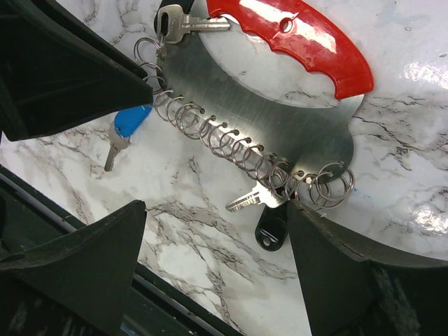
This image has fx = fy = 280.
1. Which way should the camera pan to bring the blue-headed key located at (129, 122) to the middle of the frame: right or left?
left
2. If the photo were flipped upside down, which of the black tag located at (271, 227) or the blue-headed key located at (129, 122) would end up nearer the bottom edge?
the blue-headed key
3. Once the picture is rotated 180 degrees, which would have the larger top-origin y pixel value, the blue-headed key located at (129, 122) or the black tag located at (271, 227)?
the blue-headed key
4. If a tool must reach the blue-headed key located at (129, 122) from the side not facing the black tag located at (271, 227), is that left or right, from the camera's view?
left
